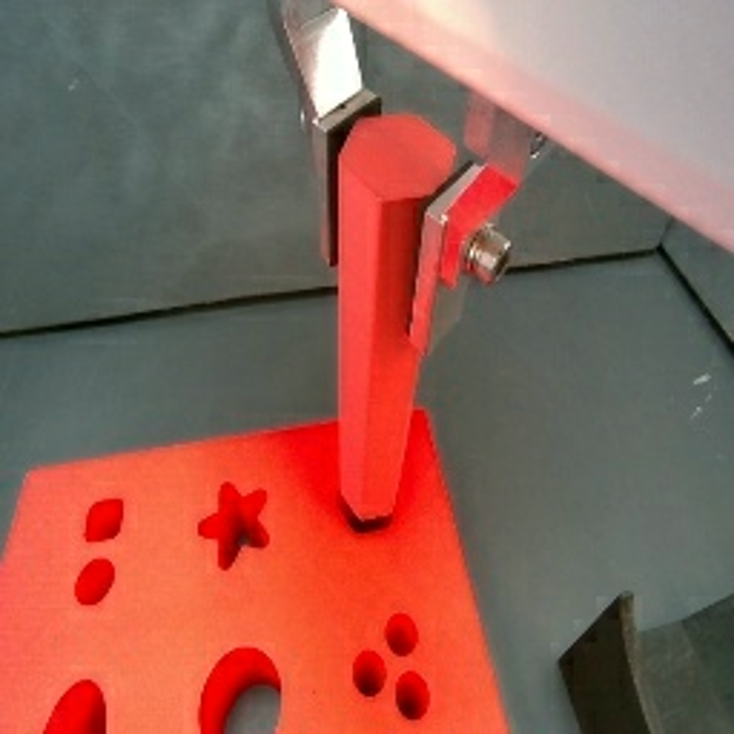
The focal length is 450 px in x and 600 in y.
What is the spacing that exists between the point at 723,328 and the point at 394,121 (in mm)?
396

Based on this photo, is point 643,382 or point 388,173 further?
point 643,382

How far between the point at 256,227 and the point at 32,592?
247 mm

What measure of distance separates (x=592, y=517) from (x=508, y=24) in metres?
0.287

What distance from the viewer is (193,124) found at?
14.27 inches

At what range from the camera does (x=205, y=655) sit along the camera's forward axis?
0.202 m

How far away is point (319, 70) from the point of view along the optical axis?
12.4 centimetres

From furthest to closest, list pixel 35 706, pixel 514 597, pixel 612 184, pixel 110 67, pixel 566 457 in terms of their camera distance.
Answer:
pixel 612 184 → pixel 110 67 → pixel 566 457 → pixel 514 597 → pixel 35 706

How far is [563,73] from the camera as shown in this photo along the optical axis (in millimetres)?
67

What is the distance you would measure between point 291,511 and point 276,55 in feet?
0.926

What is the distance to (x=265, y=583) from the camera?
0.721 feet

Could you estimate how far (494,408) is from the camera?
1.116 feet

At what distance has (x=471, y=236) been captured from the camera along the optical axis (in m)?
0.111

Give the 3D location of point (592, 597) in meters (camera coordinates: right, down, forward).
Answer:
(0.142, 0.104, 0.270)

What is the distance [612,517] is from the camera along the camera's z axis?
297 millimetres

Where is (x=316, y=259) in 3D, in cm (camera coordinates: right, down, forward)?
(-3.6, -7.2, 39.1)

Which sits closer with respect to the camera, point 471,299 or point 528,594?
point 528,594

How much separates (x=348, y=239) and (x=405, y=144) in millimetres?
26

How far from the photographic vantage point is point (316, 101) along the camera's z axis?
125 millimetres

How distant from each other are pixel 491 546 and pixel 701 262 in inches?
12.06

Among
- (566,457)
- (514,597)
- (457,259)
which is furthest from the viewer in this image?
(566,457)

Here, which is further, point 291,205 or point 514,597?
point 291,205

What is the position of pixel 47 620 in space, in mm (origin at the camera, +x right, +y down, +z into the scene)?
(-145, 88, 207)
